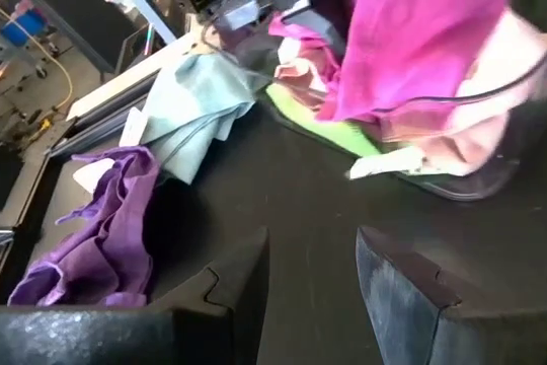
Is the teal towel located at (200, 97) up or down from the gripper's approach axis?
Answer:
To aim directly at the teal towel located at (200, 97), the end effector must shift, in its own frame, up.
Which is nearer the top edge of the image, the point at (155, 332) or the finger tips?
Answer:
The finger tips are closer to the top edge than the point at (155, 332).
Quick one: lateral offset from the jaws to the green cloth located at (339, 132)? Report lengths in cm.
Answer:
I'd say 2.8 cm to the right.
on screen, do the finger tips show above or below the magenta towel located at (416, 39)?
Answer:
In the shot, the finger tips are below the magenta towel located at (416, 39).
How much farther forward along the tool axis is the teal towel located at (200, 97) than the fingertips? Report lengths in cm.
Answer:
The teal towel located at (200, 97) is 25.0 cm ahead.
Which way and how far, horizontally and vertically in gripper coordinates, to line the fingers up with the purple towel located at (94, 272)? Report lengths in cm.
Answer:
The in-plane displacement from the gripper axis to the purple towel located at (94, 272) amounts to 16.9 cm to the left and 10.3 cm down.
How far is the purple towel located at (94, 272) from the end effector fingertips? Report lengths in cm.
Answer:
23.7 cm.
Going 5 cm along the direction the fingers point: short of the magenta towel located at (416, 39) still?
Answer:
Yes
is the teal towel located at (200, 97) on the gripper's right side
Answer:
No
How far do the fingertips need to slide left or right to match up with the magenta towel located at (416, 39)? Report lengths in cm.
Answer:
Approximately 6.4 cm to the right.
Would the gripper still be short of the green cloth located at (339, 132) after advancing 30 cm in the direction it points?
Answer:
No
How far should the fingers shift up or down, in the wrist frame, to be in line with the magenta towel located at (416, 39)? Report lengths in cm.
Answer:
Offset is 7.1 cm up.
